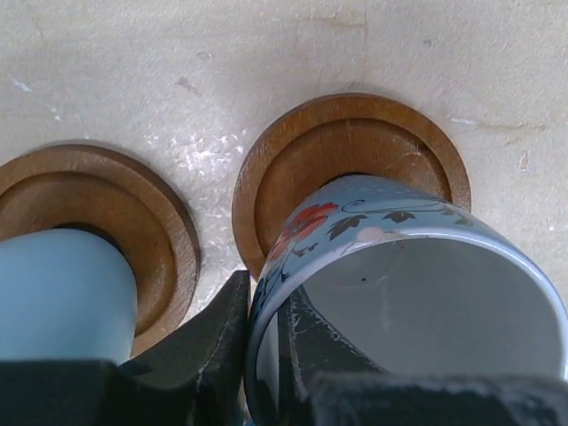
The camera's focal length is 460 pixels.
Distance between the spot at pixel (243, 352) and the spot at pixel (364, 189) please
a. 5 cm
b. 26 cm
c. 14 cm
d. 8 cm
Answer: d
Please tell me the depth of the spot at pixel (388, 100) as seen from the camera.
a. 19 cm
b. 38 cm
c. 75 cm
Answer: a
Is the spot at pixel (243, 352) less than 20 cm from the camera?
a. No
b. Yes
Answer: b
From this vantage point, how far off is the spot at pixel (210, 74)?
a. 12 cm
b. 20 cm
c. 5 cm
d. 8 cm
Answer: b
